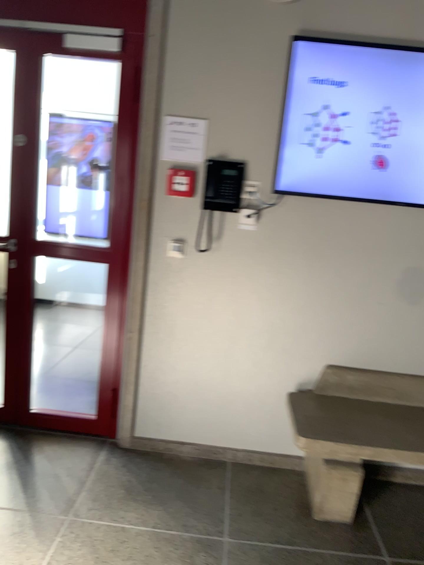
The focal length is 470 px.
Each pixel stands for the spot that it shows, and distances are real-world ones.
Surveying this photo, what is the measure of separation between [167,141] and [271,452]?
1781 mm

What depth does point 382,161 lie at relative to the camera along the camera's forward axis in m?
2.30

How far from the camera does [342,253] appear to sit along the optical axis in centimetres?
245

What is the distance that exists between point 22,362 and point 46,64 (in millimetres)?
1619

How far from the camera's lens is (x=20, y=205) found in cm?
254

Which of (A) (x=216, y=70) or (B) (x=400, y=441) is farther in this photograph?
(A) (x=216, y=70)

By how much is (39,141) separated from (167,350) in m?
1.30

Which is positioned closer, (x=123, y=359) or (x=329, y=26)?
(x=329, y=26)

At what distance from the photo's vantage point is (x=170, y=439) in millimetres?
2672

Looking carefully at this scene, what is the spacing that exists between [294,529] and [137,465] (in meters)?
0.86

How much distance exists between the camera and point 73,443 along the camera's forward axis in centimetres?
265

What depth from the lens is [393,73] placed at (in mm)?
2230

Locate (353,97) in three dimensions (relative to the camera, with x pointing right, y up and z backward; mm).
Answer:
(667, 873, -2256)

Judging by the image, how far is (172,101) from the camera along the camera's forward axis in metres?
2.37

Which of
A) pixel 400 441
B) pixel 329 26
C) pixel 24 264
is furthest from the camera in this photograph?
pixel 24 264

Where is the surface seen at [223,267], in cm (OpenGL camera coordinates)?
(5, 7, -250)

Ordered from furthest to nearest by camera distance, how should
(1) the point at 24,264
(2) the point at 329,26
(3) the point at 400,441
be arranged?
(1) the point at 24,264 → (2) the point at 329,26 → (3) the point at 400,441

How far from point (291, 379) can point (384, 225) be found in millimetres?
946

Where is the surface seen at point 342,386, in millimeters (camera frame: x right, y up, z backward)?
(681, -555, -2500)

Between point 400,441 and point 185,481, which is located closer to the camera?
point 400,441

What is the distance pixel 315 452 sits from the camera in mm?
2088

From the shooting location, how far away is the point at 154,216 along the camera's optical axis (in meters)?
2.47

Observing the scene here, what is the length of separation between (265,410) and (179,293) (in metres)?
0.80
